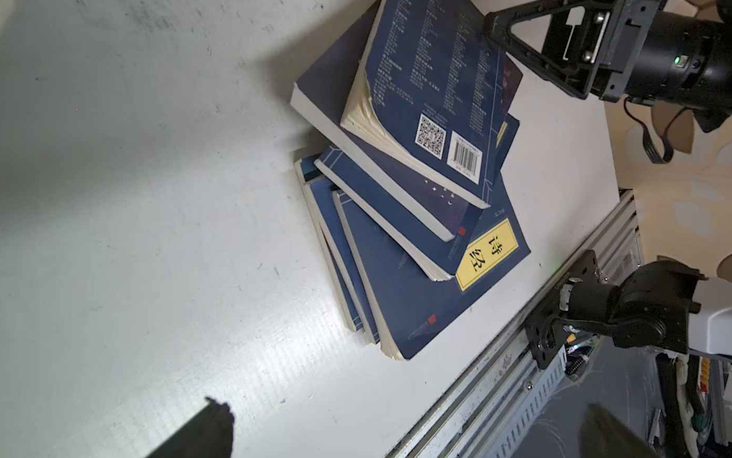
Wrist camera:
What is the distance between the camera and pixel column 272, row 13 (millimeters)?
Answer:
252
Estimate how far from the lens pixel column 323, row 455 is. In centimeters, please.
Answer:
27.2
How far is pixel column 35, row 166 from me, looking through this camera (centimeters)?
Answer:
19.2
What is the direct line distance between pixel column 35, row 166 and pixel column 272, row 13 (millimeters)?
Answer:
160
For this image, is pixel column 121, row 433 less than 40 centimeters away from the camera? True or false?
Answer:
True.
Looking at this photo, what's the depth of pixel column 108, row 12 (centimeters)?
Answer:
20.6
